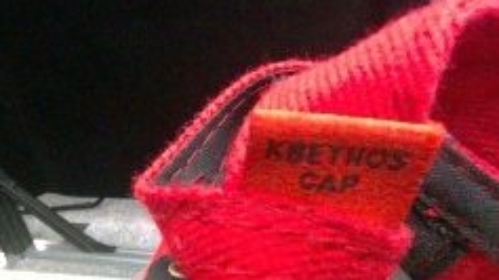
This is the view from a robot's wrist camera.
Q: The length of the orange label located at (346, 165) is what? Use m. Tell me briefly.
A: 0.024 m, roughly.
